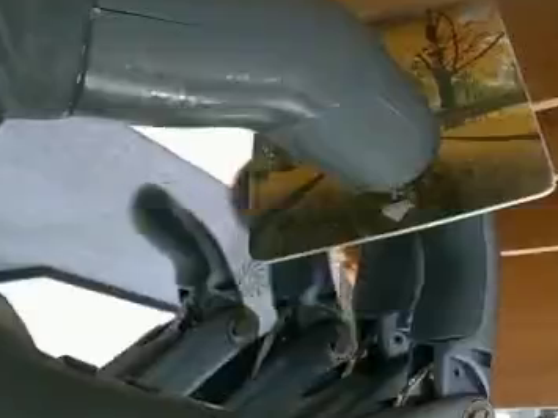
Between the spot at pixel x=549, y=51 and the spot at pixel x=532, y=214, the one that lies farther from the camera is the spot at pixel x=532, y=214.
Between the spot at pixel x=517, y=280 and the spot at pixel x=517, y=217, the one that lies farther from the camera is the spot at pixel x=517, y=280.
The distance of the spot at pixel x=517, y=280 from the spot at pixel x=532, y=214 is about 77 mm.
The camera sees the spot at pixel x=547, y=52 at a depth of 155 mm.
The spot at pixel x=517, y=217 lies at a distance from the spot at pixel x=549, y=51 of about 59 mm.
